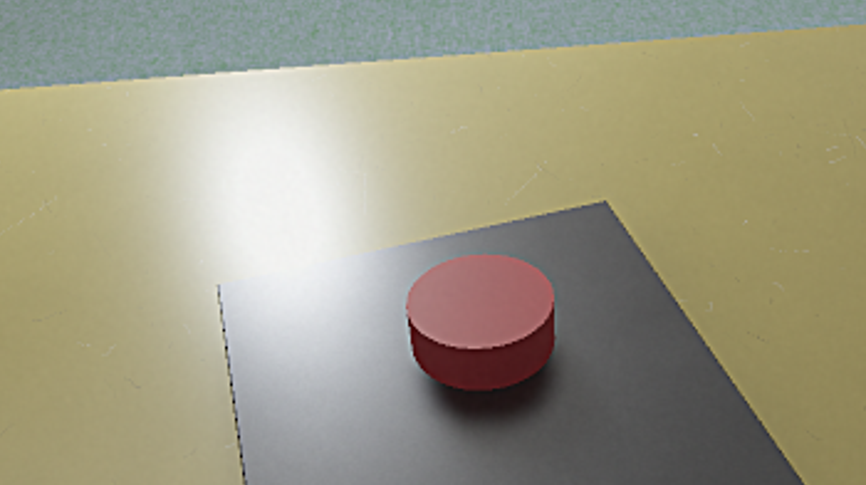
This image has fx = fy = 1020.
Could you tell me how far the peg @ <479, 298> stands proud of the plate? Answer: 15 millimetres
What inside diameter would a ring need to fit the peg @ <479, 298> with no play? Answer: 39 millimetres
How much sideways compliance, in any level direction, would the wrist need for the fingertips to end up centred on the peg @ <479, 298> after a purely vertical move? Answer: 124 millimetres
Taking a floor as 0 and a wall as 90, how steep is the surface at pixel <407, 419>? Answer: 0°
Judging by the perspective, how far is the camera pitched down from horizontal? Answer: 36°
